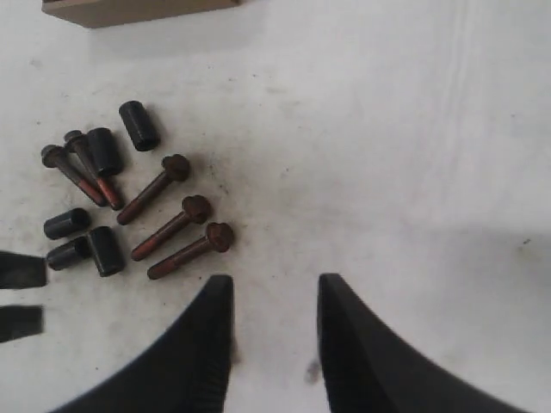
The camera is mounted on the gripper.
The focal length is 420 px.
depth reading for the bolts at x=168, y=230	0.29 m
depth to pixel x=530, y=227	0.20 m
closer to viewer pixel x=48, y=336 vs the smudged white bench cover at x=412, y=129	The smudged white bench cover at x=412, y=129
camera range to the short black cylindrical sleeves at x=139, y=125	0.30 m
farther object (pixel x=132, y=281 | pixel x=356, y=162)	Pixel x=132, y=281
pixel x=465, y=138 distance to camera	0.21 m
pixel x=245, y=18 or pixel x=498, y=32 in front	Pixel x=498, y=32
